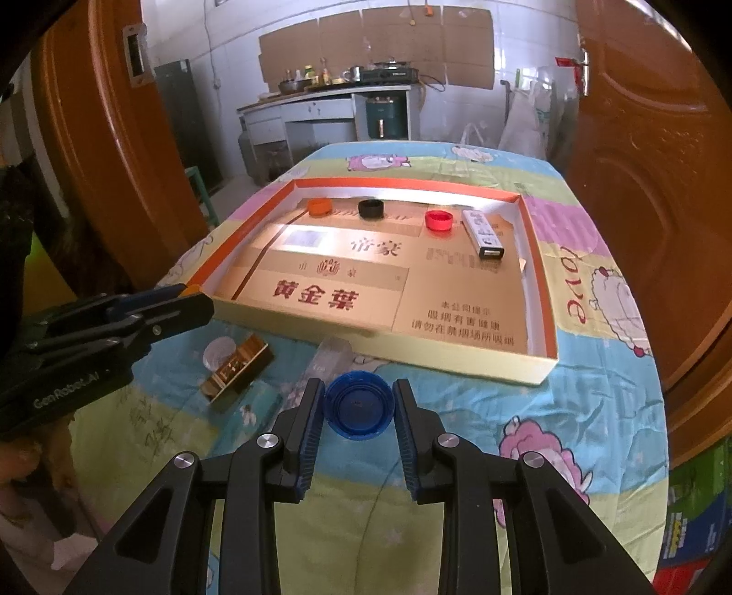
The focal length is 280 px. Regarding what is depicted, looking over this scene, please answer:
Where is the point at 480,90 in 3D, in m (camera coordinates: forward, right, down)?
(1.345, 0.809, -1.511)

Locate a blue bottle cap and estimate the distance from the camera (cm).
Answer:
(359, 405), 11.1 cm

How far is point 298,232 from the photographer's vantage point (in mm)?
291

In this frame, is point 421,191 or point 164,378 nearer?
point 164,378

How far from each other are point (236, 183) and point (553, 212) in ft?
9.11

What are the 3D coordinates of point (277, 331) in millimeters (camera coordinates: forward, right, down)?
(209, -64, 14)

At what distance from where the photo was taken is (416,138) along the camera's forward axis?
155.0 cm

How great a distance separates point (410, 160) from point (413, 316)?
37.2cm

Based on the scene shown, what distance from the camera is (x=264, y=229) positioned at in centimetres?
30.6

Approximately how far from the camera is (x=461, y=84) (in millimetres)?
1356

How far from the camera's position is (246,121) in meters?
1.54

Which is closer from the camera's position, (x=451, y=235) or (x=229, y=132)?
(x=451, y=235)

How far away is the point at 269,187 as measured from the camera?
16.90 inches

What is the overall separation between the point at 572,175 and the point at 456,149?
630 mm

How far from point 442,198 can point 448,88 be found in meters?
1.83

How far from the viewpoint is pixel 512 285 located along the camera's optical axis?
21.7cm

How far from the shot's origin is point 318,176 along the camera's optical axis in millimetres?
441
